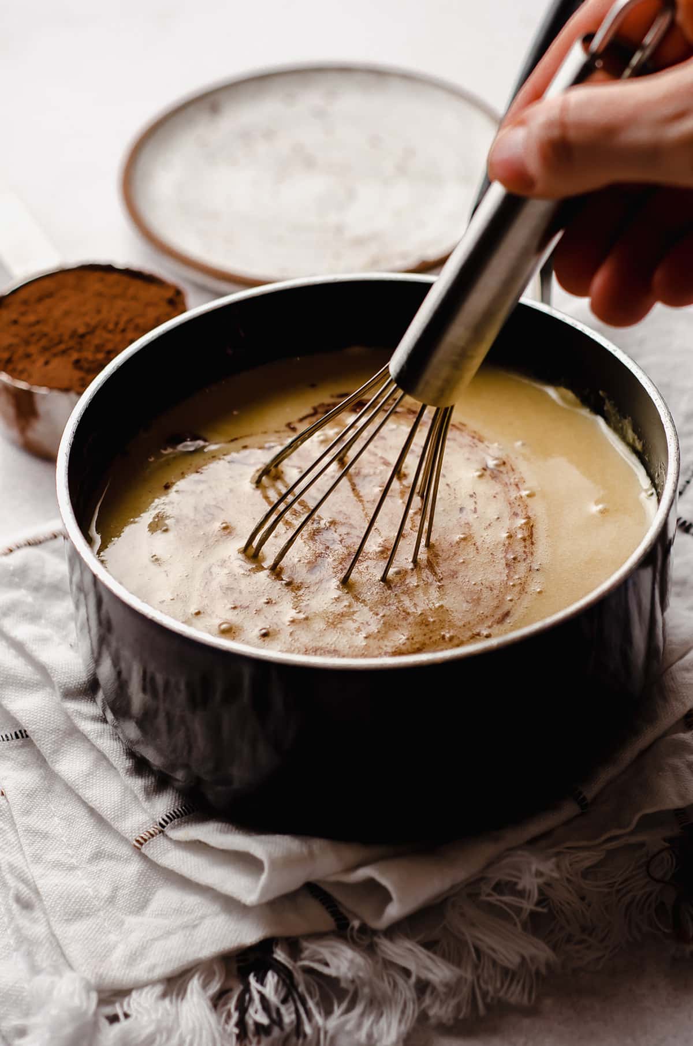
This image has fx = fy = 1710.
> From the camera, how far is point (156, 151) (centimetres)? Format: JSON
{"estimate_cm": 76.4}
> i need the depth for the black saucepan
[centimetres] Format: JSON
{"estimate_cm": 45.3}
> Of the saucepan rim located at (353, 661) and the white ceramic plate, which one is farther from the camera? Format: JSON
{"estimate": "white ceramic plate"}
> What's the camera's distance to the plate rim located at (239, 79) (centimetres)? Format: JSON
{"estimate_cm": 80.5}
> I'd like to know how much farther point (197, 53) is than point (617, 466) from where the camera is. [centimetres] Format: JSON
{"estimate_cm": 34.3}
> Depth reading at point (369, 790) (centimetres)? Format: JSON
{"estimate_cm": 47.2}
